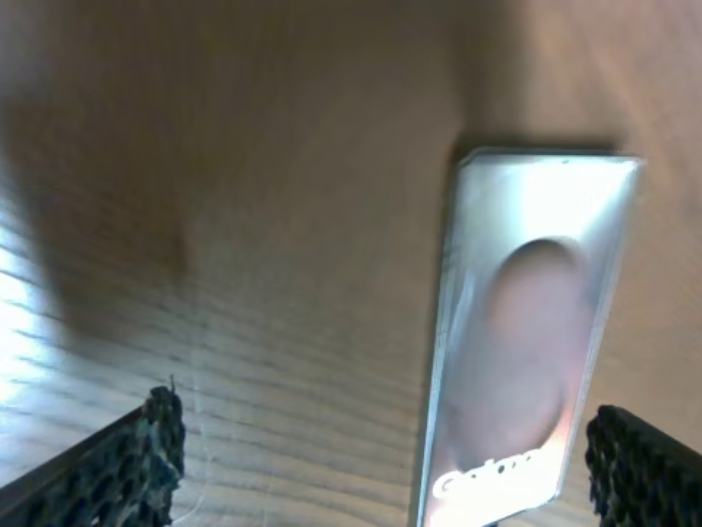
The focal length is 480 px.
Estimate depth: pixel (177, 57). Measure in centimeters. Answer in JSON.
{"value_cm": 11.1}

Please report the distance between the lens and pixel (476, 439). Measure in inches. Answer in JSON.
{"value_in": 7.4}

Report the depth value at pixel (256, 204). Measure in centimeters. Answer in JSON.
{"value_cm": 12.9}

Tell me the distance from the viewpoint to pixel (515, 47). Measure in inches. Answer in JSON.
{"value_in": 5.6}

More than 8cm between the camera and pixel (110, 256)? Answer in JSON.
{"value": true}

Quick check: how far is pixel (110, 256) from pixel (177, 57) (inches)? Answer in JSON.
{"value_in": 1.9}

